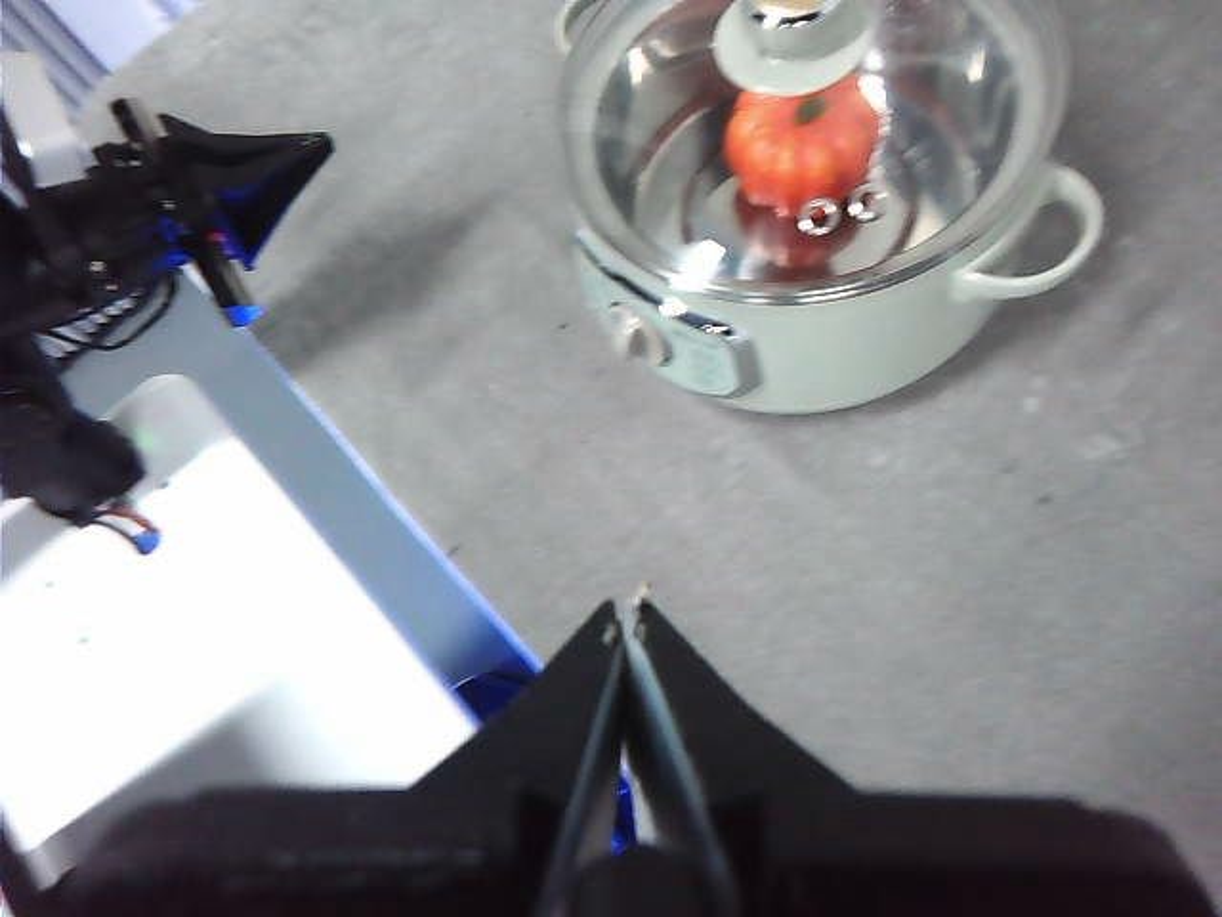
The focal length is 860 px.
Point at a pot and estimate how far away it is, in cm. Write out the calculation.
Position in the image: (820, 346)
Opposite edges: (577, 207), (1104, 207)
Size in pixels = 1104 - 577 = 527 px
Actual size ~ 24.0 cm
Depth = focal length * actual size / size in pixels = 860 * 24.0 / 527 = 39.2 cm
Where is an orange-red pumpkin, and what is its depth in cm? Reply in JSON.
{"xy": [804, 144], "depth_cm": 45.2}
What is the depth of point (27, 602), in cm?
55.1
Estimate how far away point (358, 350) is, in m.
0.58
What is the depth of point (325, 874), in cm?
5.2
